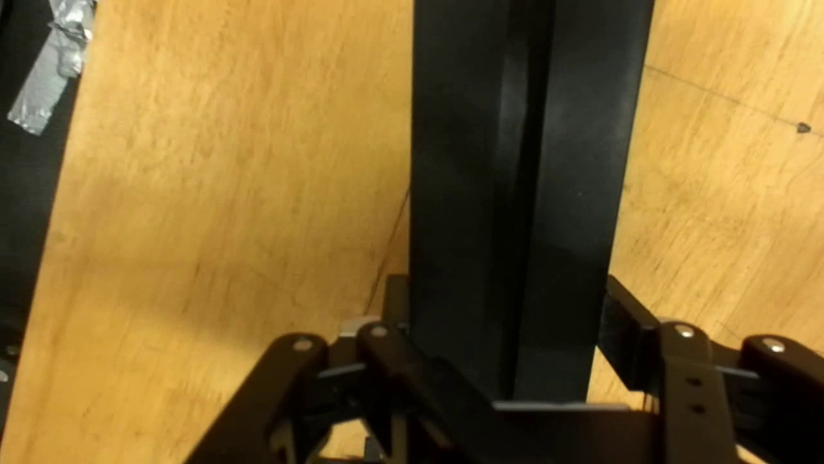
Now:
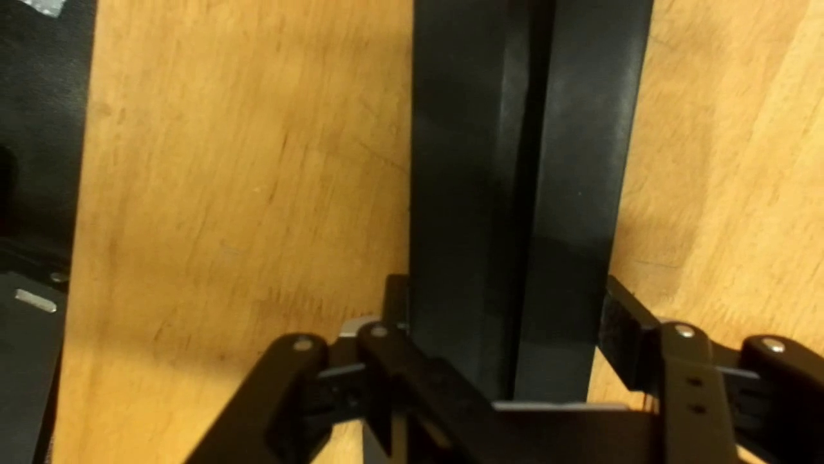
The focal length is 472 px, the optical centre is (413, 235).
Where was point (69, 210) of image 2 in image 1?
[31, 289]
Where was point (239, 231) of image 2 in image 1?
[156, 333]
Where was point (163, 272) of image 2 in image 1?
[93, 362]
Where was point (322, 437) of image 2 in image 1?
on the gripper
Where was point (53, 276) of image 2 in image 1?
[8, 349]
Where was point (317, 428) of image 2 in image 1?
on the gripper
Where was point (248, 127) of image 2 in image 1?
[168, 257]
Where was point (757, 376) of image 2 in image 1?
on the gripper
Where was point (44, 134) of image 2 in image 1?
[17, 227]
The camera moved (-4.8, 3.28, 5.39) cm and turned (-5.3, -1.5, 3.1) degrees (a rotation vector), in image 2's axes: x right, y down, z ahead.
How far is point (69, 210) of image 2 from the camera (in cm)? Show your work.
Match in image 1: (31, 289)
Lens distortion: small
With the camera's turn undone = (31, 289) rotated by (5.3, 1.5, -3.1) degrees = (56, 264)
Disparity in y = 264 − 210 = 54 px
Pixels from centre = 264 − 235 = 29 px
Depth = (focal length × move down − pixels from centre × move ahead) ÷ disparity = (472 × 3.28 − 29 × 5.39) ÷ 54 = (1548.16 − 156.31) ÷ 54 = 1391.85 ÷ 54 = 25.8 cm
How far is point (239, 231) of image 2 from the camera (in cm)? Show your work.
Match in image 1: (156, 333)
Lens distortion: small
With the camera's turn undone = (156, 333) rotated by (5.3, 1.5, -3.1) degrees = (180, 300)
Disparity in y = 300 − 231 = 69 px
Pixels from centre = 300 − 235 = 65 px
Depth = (focal length × move down − pixels from centre × move ahead) ÷ disparity = (472 × 3.28 − 65 × 5.39) ÷ 69 = (1548.16 − 350.35) ÷ 69 = 1197.81 ÷ 69 = 17.4 cm
